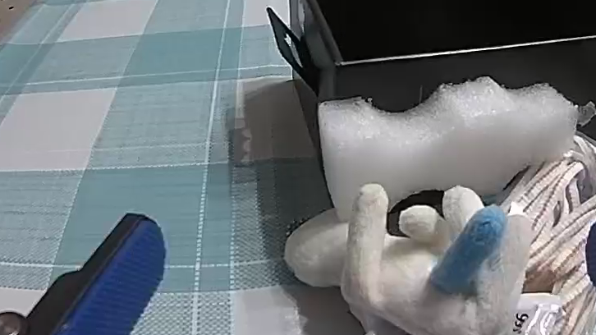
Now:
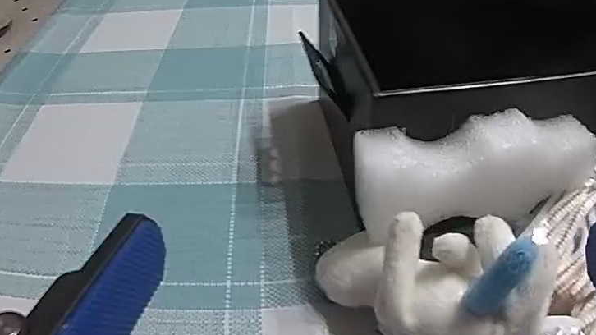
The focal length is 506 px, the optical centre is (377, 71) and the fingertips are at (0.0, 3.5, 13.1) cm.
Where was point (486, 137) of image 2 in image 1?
[456, 106]
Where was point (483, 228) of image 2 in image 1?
[451, 200]
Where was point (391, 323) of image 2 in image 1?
[359, 302]
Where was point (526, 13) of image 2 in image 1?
out of view
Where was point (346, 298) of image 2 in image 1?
[315, 278]
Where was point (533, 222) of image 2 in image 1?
[510, 196]
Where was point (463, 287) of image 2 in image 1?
[432, 263]
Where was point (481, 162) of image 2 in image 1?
[451, 132]
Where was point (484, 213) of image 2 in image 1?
[454, 184]
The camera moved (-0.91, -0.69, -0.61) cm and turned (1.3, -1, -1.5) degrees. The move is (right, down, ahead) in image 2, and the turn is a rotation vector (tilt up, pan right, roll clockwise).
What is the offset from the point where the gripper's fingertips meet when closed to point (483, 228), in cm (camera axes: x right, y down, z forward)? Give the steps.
Match in image 1: (451, 200)
Lens distortion: too large to triangulate
Depth by eye: about 14.2 cm
Right of the camera: about 3.1 cm
Down from the camera: about 4.6 cm
From the fingertips = (right, down, depth) - fingertips = (3.1, 4.6, 14.2) - (0.0, 3.5, 13.1) = (3.1, 1.1, 1.1) cm
If I closed now, would that point be between the fingertips? maybe
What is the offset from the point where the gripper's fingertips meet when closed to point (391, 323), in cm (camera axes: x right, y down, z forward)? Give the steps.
Match in image 1: (359, 302)
Lens distortion: too large to triangulate
Depth by eye: about 13.8 cm
Right of the camera: about 0.4 cm
Down from the camera: about 7.6 cm
From the fingertips = (right, down, depth) - fingertips = (0.4, 7.6, 13.8) - (0.0, 3.5, 13.1) = (0.4, 4.1, 0.7) cm
If I closed now, would that point be between the fingertips? no
